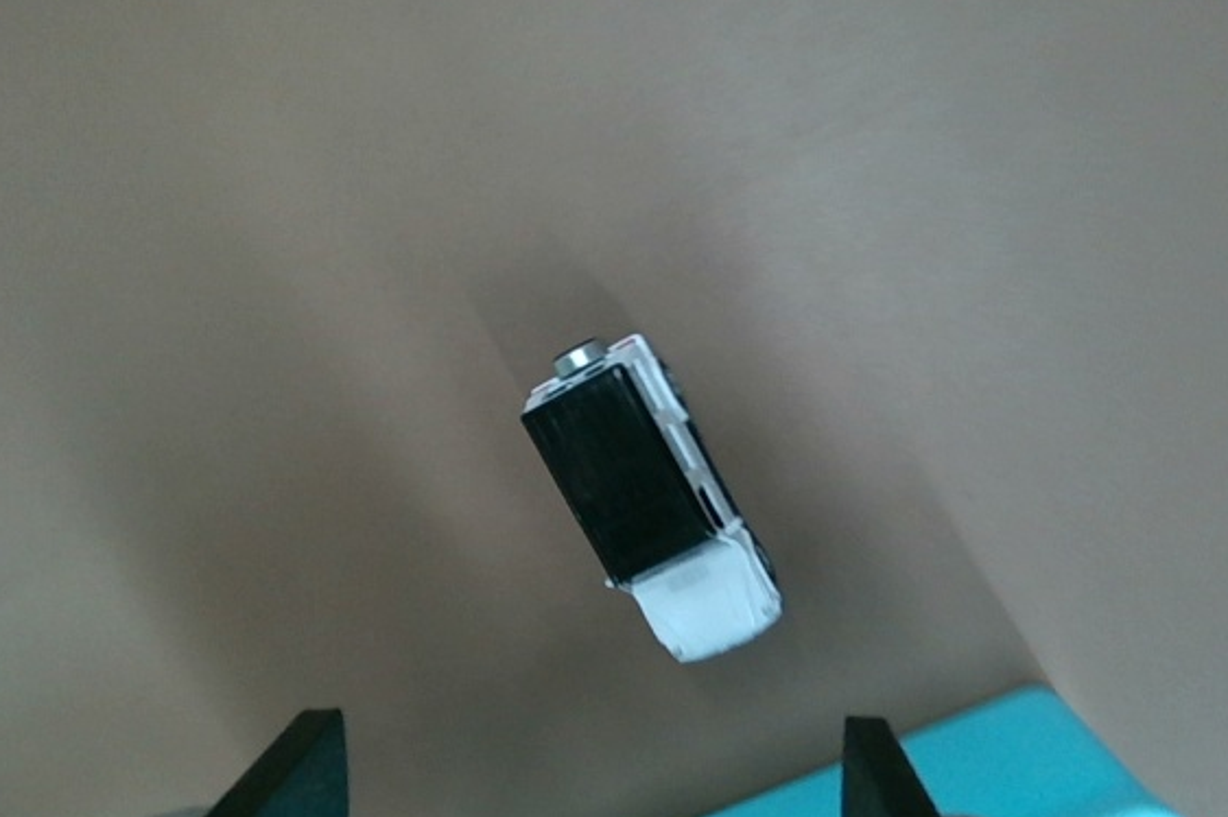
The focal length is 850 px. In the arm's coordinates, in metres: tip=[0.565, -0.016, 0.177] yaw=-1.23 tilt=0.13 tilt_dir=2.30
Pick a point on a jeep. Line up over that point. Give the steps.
Jeep: pixel (647, 494)
Where the gripper would land: (670, 539)
Gap right in the picture ≈ -0.008 m
Gap up in the picture ≈ 0.017 m
Picture right, in the arm's axes = (cos(yaw), sin(yaw)) = (cos(-1.23), sin(-1.23)) = (0.334, -0.942)
Picture up, in the arm's axes = (-sin(yaw), cos(yaw)) = (0.942, 0.334)
Move = gap right × picture right + gap up × picture up = -0.008 × (0.334, -0.942) + 0.017 × (0.942, 0.334) = (0.013, 0.013) m
New position = tip + move = (0.565, -0.016) + (0.013, 0.013) = (0.578, -0.003) m
Distance to move = √(0.013² + 0.013²) = 0.018 m
Lined up already (within 0.02 m)? 0.018 < 0.02, so yes
